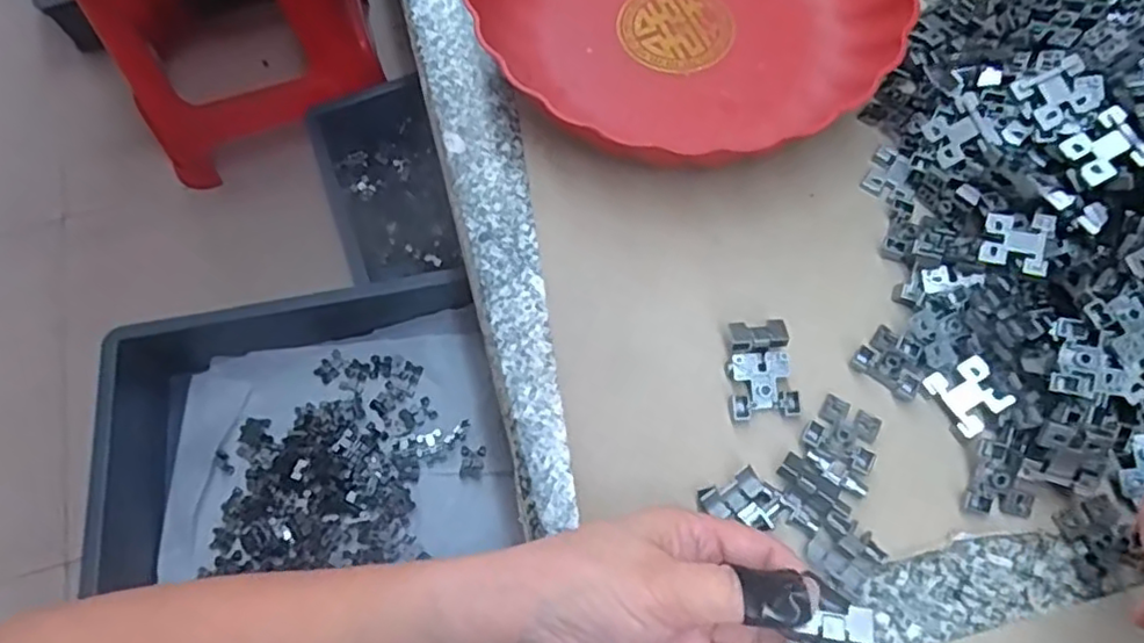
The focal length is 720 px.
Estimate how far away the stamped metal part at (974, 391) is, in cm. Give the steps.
Endpoints: (933, 372), (983, 432)
Physical size ≈ 3.7 cm
Size in the image = √((983 − 933)² + (432 − 372)²) = 78 px
Distance from the camera = focal length × physical size / size in the image = 720 × 3.7 / 78 = 34.2 cm
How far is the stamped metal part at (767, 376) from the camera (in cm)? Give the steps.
Endpoints: (742, 322), (742, 422)
Physical size ≈ 4.8 cm
Size in the image = 422 − 322 = 100 px
Distance from the camera = focal length × physical size / size in the image = 720 × 4.8 / 100 = 34.6 cm
